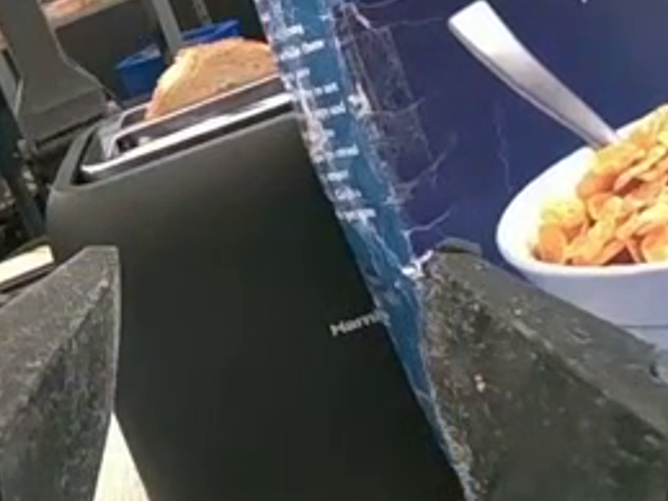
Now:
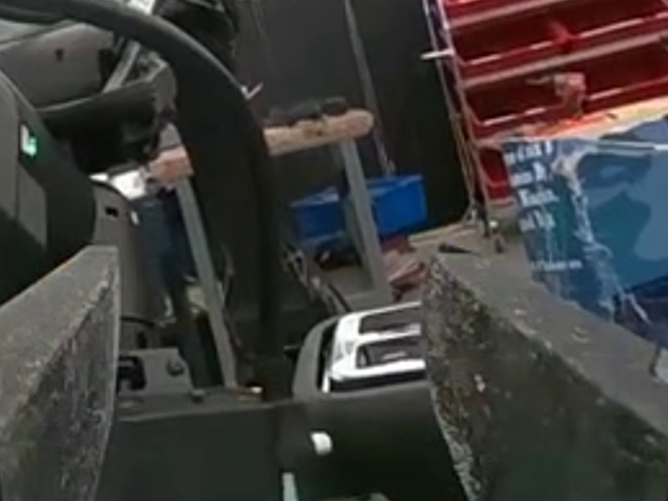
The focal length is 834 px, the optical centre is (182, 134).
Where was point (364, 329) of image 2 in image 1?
[127, 123]
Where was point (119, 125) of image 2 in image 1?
moved
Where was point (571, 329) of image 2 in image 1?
on the gripper
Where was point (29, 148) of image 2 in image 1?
moved
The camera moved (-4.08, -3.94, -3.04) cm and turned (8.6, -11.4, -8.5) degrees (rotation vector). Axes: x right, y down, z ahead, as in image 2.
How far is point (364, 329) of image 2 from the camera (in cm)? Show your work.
In image 1: (127, 123)
Lens distortion: small
Without the rotation = (127, 123) rotated by (-8.6, 11.4, 8.5) degrees = (286, 254)
Disparity in x = 286 - 364 = -78 px
Pixels from centre = 286 - 182 = 104 px
Depth = (focal length * move right - pixels from centre * move ahead) / disparity = (834 * (-4.08) - 104 * (-3.04)) / (-78) = (-3402.72 - (-316.16)) / (-78) = -3086.56 / (-78) = 39.6 cm
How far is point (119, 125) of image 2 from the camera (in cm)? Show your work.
In image 1: it moved, so can't triangulate
Estimated depth ~ 27.0 cm
